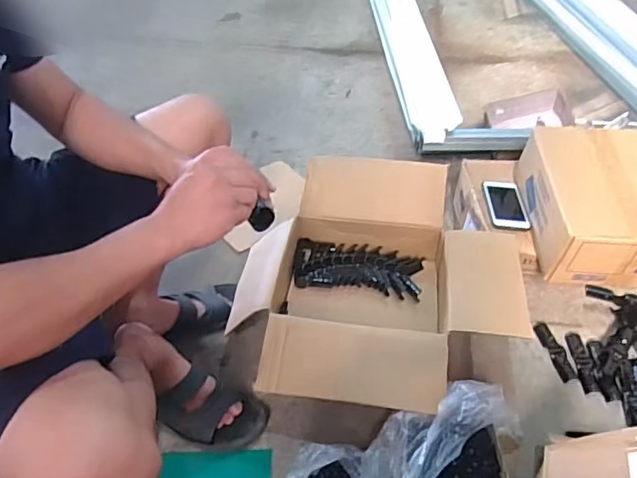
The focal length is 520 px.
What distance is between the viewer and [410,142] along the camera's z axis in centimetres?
157.1

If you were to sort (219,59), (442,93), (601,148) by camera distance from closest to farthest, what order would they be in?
(601,148) → (442,93) → (219,59)

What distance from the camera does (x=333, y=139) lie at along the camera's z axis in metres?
1.58

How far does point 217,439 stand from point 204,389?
0.273 ft

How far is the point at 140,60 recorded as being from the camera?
208.6cm

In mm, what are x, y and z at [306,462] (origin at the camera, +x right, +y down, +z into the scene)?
(-18, 334, 776)

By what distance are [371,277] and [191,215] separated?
526 millimetres

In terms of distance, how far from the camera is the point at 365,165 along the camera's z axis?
43.89 inches

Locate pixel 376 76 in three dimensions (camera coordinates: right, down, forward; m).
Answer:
(0.207, -0.581, 1.854)

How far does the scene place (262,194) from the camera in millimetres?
729

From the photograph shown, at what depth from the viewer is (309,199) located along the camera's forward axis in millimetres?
1125

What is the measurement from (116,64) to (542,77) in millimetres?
1622

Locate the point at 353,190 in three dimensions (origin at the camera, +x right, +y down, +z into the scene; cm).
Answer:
(7.6, -10.5, 112.2)

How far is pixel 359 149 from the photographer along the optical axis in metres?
1.53

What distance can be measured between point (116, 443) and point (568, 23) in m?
2.22

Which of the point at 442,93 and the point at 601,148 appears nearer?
the point at 601,148

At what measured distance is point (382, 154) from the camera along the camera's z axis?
4.986ft

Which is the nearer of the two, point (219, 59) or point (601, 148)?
point (601, 148)

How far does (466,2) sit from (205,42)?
4.083ft

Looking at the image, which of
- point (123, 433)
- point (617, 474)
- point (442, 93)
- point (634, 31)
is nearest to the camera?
point (123, 433)

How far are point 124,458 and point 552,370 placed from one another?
78.0 centimetres

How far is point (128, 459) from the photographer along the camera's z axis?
49.0 cm

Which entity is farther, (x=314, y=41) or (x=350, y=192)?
(x=314, y=41)
